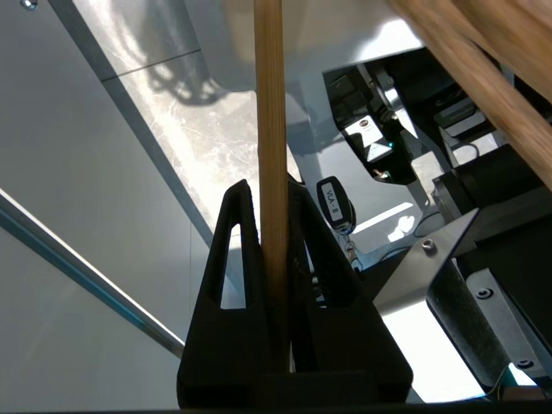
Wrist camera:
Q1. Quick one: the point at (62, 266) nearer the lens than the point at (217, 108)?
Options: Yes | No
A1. Yes

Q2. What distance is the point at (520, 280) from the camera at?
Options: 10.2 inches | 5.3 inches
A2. 10.2 inches

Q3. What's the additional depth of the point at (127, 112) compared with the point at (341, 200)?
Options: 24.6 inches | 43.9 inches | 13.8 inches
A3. 13.8 inches

